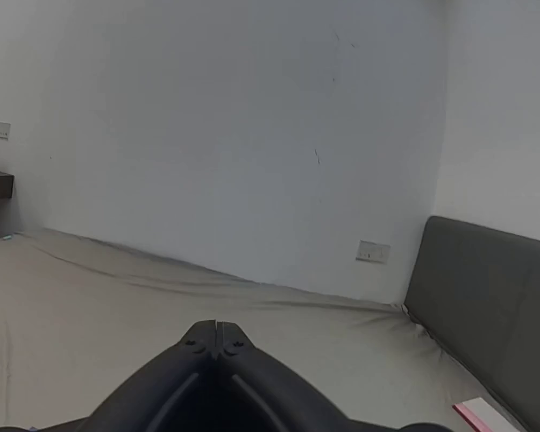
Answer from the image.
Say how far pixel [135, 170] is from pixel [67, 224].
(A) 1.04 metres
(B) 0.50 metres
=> B
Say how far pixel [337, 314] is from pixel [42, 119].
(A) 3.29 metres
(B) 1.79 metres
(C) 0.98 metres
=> B
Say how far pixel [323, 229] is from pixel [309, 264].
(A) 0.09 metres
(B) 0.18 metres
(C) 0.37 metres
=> B
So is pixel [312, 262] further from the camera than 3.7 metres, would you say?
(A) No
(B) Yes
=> A
